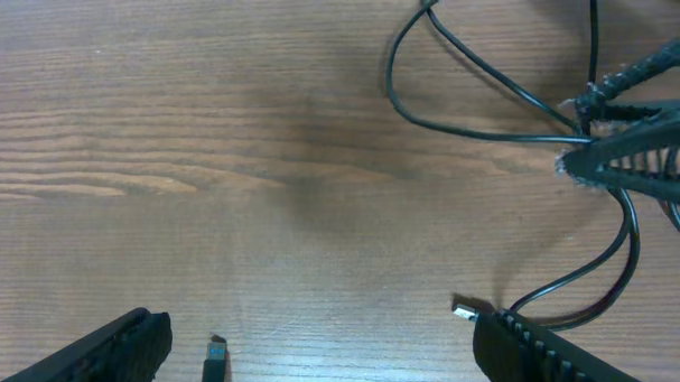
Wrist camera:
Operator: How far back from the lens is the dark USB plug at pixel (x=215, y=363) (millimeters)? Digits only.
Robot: 260
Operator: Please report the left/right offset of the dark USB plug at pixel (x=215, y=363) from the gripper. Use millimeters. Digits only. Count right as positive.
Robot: -78
